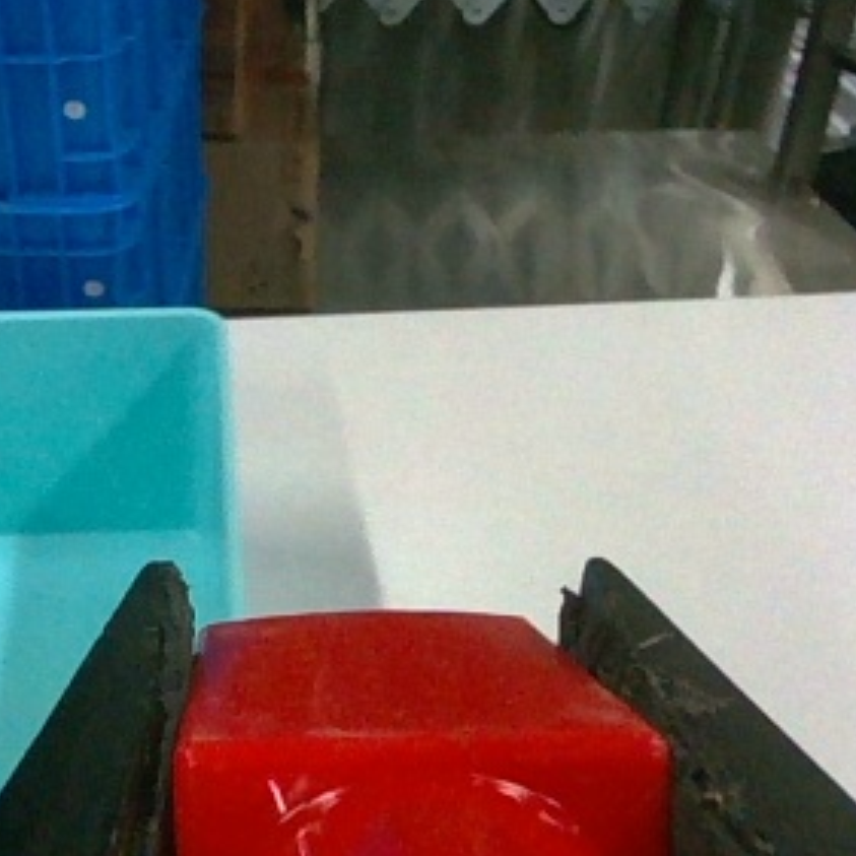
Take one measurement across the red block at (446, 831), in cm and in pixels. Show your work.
Real size: about 3.0 cm
Endpoints: (175, 831), (668, 831)
Size in pixels = 668 - 175 = 493 px
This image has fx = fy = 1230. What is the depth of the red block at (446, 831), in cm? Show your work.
Distance = focal length * real size / size in pixels = 1230 * 3.0 / 493 = 7.5 cm
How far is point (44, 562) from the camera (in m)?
0.48
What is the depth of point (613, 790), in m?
0.08
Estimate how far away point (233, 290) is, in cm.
116.3
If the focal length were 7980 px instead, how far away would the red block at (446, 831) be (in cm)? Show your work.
Distance = focal length * real size / size in pixels = 7980 * 3.0 / 493 = 48.6 cm
